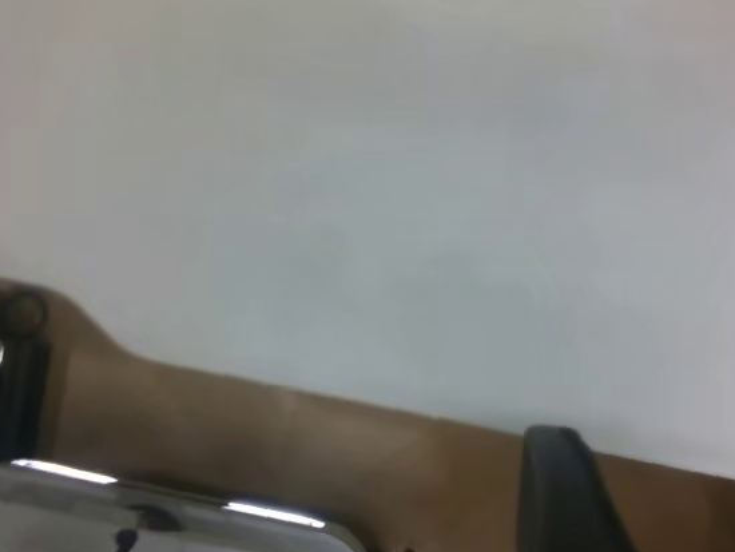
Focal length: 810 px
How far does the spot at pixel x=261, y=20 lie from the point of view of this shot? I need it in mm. 413 mm.
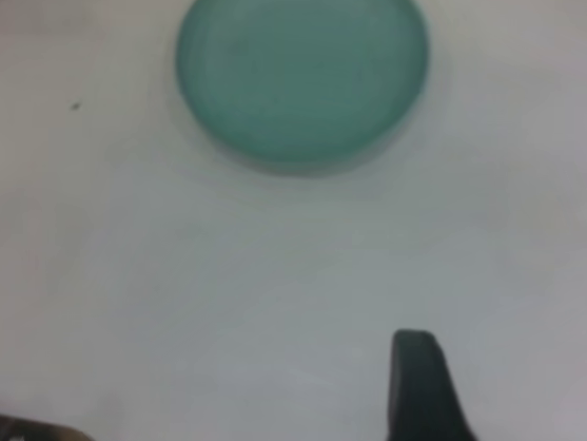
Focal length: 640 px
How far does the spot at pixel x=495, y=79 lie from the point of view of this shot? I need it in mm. 512 mm.
